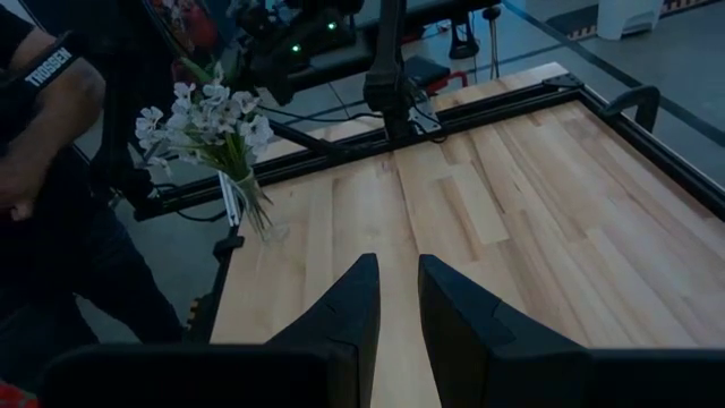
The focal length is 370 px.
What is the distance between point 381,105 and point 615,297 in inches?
19.71

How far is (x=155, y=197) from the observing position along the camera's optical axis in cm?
85.1

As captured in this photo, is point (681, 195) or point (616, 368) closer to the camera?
point (616, 368)

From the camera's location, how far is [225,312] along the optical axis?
586 mm

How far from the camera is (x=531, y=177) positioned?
0.62m

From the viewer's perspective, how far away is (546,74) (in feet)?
2.69

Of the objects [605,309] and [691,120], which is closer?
[605,309]

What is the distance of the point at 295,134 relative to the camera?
0.75m

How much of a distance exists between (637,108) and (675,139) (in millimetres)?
1446

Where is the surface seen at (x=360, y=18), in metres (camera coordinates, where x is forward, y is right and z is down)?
(1.078, -0.015, -0.550)

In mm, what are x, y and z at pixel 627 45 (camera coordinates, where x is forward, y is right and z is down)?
(2452, 1758, -1076)

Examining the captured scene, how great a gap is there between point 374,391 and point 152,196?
2.292ft

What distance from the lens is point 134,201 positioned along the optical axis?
814mm

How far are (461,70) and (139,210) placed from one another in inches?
99.46

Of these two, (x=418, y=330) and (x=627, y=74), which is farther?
(x=627, y=74)

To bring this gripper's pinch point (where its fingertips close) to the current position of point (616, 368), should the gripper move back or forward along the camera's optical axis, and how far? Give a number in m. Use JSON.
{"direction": "back", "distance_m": 0.075}

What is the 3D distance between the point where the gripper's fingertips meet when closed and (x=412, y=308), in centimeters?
41.4

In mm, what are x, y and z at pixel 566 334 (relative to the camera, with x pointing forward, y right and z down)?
(422, 232, 149)

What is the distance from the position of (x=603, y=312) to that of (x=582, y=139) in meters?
0.35

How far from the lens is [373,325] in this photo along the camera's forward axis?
0.251 ft

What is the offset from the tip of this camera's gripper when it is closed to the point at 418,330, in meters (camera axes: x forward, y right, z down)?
(0.366, 0.058, 0.142)

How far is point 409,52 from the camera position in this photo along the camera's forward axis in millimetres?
3246

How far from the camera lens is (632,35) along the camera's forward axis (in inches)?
99.64

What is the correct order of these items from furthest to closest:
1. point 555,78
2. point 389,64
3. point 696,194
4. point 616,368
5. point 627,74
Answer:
point 627,74 → point 555,78 → point 389,64 → point 696,194 → point 616,368

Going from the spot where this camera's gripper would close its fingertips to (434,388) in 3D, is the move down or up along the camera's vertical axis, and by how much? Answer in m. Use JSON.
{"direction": "down", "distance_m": 0.190}

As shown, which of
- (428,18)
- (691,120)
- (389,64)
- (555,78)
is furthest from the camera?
(691,120)

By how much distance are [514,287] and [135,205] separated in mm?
797
